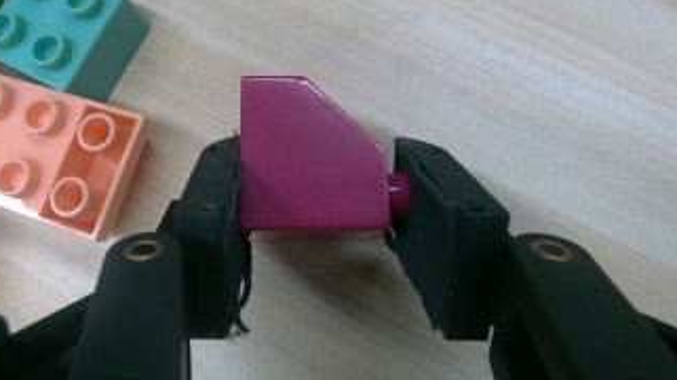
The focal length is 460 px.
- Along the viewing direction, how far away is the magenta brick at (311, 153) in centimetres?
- 9.0 cm
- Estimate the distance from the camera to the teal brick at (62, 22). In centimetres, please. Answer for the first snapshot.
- 12.2 cm
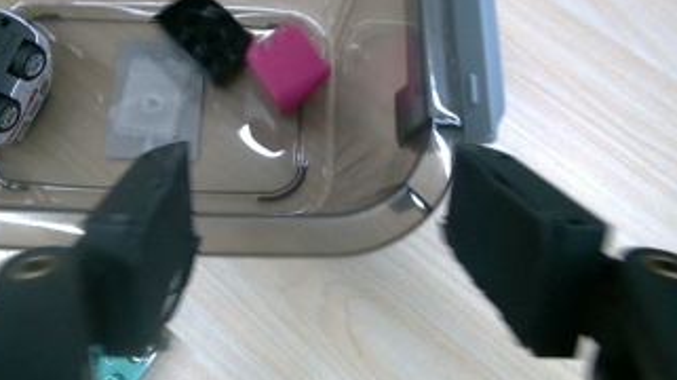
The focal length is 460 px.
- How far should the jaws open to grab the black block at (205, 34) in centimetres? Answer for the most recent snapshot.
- 3.1 cm
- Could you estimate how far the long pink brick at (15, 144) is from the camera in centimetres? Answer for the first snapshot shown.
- 11.4 cm
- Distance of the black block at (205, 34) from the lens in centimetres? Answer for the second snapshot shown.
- 24.1 cm
